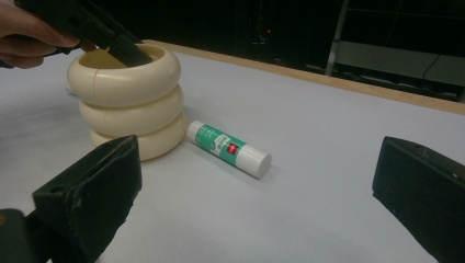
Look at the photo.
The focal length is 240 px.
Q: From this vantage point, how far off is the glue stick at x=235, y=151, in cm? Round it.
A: It's roughly 23 centimetres from the lens.
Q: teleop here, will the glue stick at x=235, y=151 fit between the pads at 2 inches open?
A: Yes.
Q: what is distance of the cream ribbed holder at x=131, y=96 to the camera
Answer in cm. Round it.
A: It's 20 centimetres away.
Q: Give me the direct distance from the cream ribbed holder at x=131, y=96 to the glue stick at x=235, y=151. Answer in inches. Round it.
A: About 4 inches, straight-line.
